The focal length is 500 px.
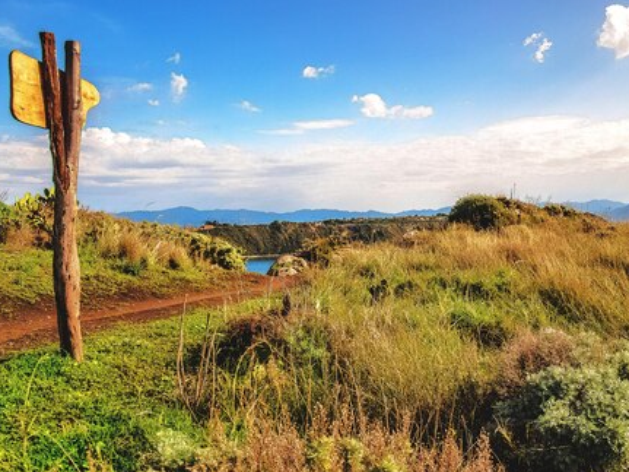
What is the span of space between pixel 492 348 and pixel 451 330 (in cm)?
55

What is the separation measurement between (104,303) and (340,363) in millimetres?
5115

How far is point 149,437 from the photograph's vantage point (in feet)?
12.5

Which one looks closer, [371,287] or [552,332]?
[552,332]

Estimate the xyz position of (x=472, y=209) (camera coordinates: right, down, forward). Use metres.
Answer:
(6.38, -1.05, 19.45)

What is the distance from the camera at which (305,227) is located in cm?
3085

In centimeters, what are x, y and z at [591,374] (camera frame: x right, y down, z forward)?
(229, 115, 389)

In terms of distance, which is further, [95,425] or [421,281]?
[421,281]

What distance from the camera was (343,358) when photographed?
546 cm

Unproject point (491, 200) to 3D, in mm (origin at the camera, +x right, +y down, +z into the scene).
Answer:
(7203, -1415, 19505)

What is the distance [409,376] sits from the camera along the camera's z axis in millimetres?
4848

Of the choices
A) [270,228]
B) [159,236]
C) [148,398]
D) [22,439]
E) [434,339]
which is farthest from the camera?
[270,228]

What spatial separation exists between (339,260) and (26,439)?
8818mm

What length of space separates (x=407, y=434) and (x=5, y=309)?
246 inches

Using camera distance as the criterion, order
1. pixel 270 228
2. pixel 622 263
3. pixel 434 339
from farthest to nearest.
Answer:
pixel 270 228 > pixel 622 263 > pixel 434 339

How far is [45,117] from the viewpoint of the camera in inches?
204

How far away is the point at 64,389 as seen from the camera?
4513 millimetres

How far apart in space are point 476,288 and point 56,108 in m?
6.72

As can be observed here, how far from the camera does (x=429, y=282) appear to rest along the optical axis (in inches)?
366

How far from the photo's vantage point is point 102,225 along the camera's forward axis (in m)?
14.5

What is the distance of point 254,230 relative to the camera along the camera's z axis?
2835cm

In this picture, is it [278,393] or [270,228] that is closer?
[278,393]

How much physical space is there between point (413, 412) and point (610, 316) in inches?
139
